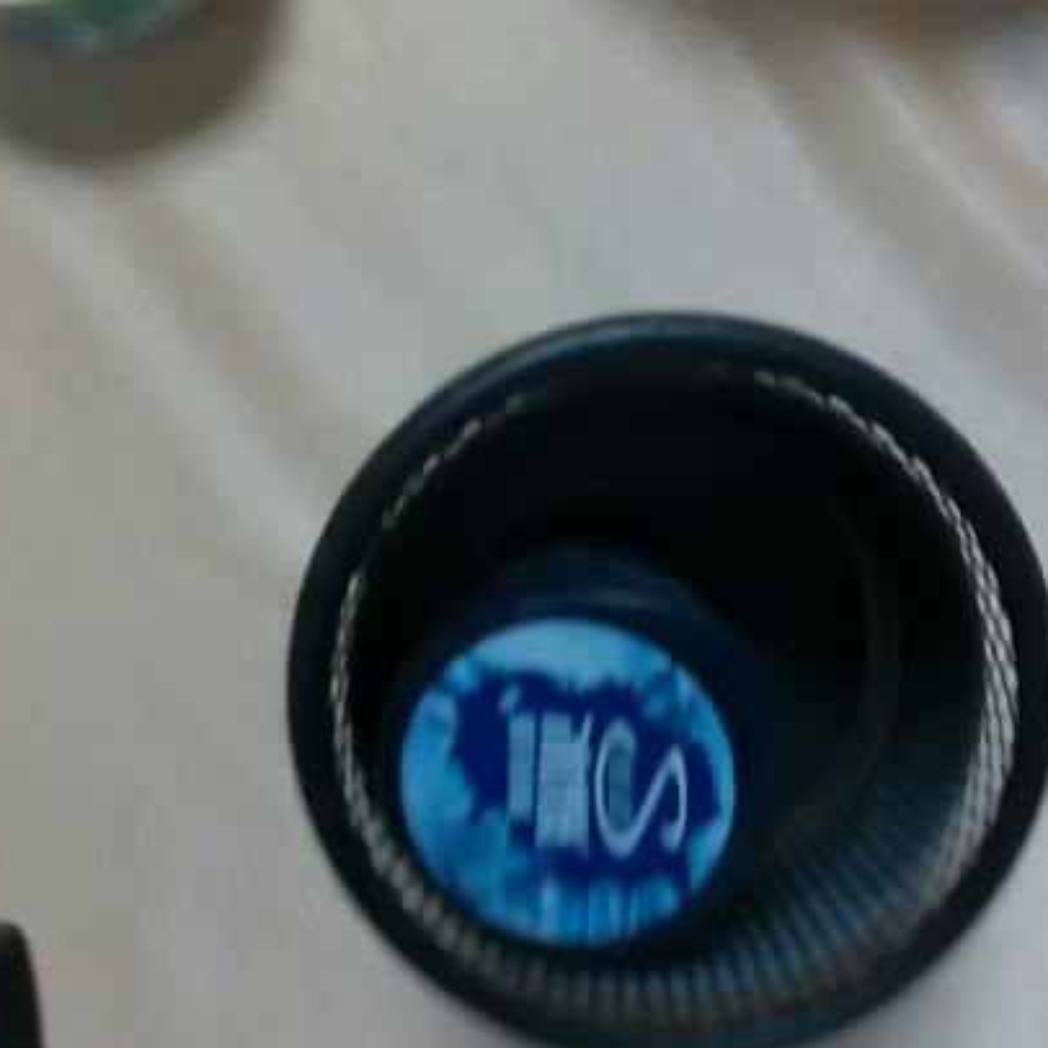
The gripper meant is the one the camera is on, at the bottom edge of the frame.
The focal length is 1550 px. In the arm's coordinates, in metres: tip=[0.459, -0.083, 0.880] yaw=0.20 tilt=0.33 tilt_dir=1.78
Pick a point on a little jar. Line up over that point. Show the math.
Little jar: pixel (564, 778)
Where the gripper would land: (622, 854)
Error right in the picture ≈ -0.006 m
Error up in the picture ≈ 0.008 m
Picture right, in the arm's axes = (cos(yaw), sin(yaw)) = (cos(0.20), sin(0.20)) = (0.980, 0.199)
Picture up, in the arm's axes = (-sin(yaw), cos(yaw)) = (-0.199, 0.980)
Move = error right × picture right + error up × picture up = -0.006 × (0.980, 0.199) + 0.008 × (-0.199, 0.980) = (-0.007, 0.007) m
Target = tip + move = (0.459, -0.083) + (-0.007, 0.007) = (0.452, -0.076) m
Length of the move = √((-0.007)² + 0.007²) = 0.010 m
Lined up already (within 0.02 m)? 0.010 < 0.02, so yes
